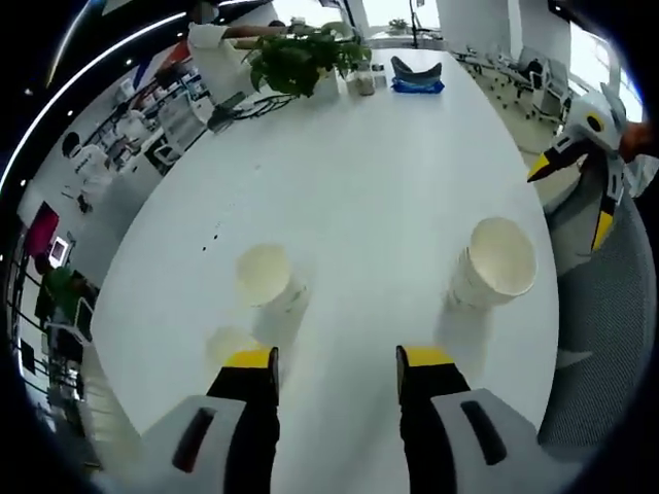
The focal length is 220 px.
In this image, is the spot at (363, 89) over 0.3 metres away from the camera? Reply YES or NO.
YES

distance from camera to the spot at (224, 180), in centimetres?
About 48.4 centimetres.

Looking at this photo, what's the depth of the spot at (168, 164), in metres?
Maybe 1.688 metres.

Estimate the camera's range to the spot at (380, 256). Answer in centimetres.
The spot at (380, 256) sits about 28.4 centimetres away.

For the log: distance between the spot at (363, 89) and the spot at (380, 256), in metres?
Just about 0.604 metres.

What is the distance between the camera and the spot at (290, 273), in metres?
About 0.207 metres from the camera.

